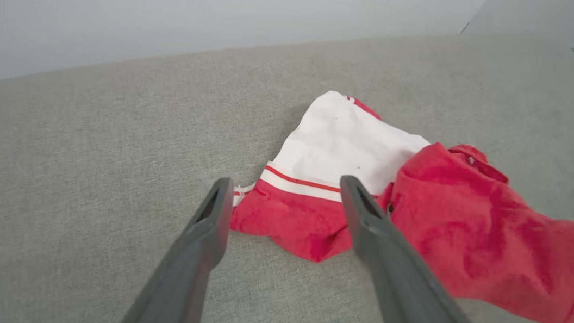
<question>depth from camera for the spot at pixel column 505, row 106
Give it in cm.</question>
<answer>The camera is 35.2 centimetres from the spot at pixel column 505, row 106.</answer>
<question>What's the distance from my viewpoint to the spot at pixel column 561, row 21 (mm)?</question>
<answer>Roughly 917 millimetres from the viewpoint.</answer>
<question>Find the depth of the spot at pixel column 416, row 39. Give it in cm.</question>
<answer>Approximately 42.3 centimetres.</answer>
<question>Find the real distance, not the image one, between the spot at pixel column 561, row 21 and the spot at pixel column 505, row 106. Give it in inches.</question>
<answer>Around 40.0 inches, point to point.</answer>
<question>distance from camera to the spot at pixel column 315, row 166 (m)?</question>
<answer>About 0.230 metres from the camera.</answer>
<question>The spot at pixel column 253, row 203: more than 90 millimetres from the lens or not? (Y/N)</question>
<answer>Y</answer>
